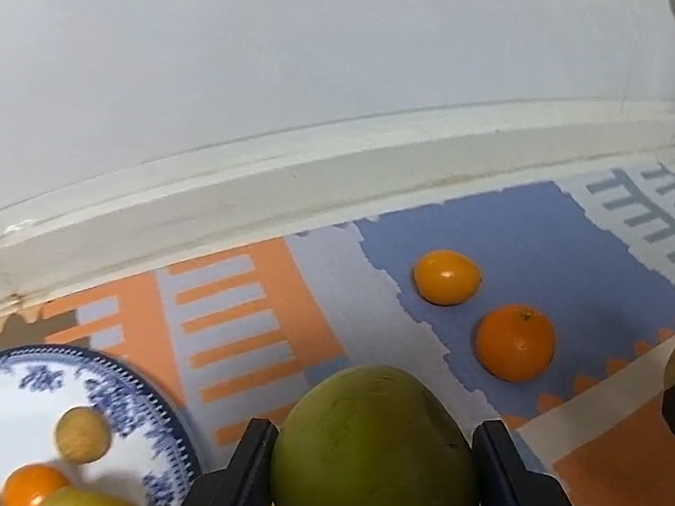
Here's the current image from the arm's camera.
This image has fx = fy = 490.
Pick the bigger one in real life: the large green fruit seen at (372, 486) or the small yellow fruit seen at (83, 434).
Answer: the large green fruit
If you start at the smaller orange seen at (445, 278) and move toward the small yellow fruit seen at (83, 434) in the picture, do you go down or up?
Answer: down
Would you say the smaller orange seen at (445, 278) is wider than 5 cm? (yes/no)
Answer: no
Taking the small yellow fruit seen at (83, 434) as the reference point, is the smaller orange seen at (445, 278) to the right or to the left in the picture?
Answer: right
